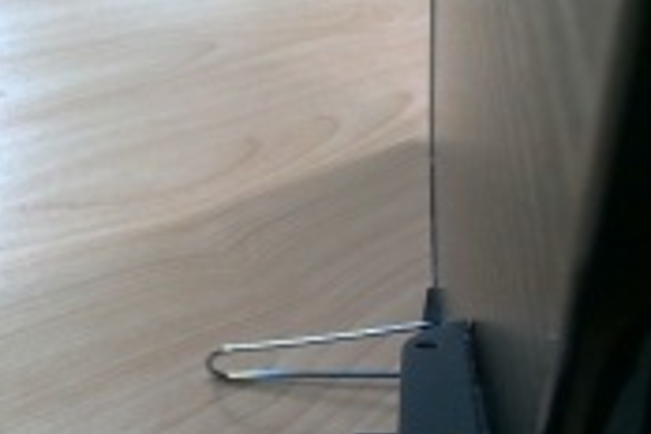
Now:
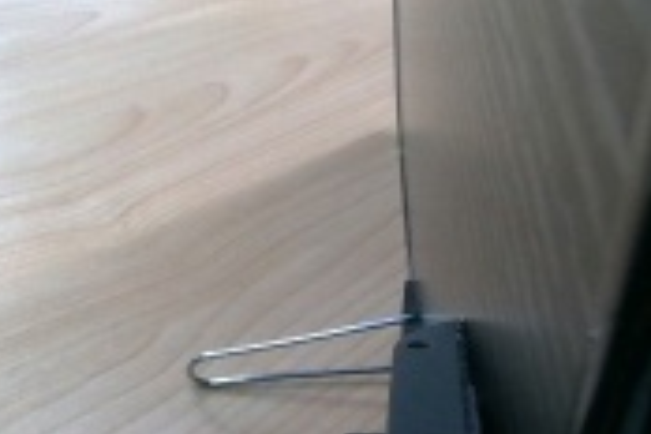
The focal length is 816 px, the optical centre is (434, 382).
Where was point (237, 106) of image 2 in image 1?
[345, 140]
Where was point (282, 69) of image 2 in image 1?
[387, 104]
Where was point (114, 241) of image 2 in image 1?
[230, 269]
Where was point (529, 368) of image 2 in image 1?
on the gripper
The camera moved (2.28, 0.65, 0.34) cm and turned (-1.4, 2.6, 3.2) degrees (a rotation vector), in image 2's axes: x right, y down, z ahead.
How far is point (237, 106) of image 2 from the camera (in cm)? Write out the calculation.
In image 1: (345, 140)
Lens distortion: small
Without the rotation = (345, 140) rotated by (1.4, -2.6, -3.2) degrees = (292, 123)
Shift in x = 292 - 237 = 55 px
Pixels from centre = 292 - 434 = -142 px
Depth = (focal length * move right - pixels from centre * move ahead) / shift = (816 * 2.28 - (-142) * 0.34) / 55 = (1860.48 - (-48.28)) / 55 = 1908.76 / 55 = 34.7 cm
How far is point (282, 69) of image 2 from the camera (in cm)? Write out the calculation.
In image 1: (387, 104)
Lens distortion: small
Without the rotation = (387, 104) rotated by (1.4, -2.6, -3.2) degrees = (333, 85)
Shift in x = 333 - 282 = 51 px
Pixels from centre = 333 - 434 = -101 px
Depth = (focal length * move right - pixels from centre * move ahead) / shift = (816 * 2.28 - (-101) * 0.34) / 51 = (1860.48 - (-34.34)) / 51 = 1894.82 / 51 = 37.2 cm
